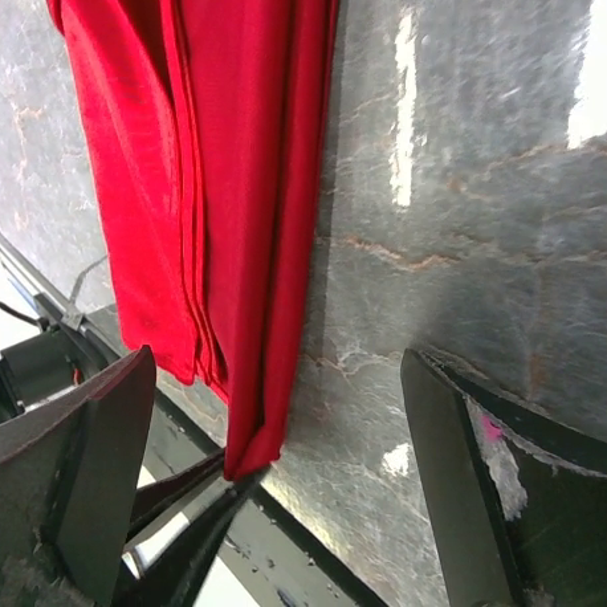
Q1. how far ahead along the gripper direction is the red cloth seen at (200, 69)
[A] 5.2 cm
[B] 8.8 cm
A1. B

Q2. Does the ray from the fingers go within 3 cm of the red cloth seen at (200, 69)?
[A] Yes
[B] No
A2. B

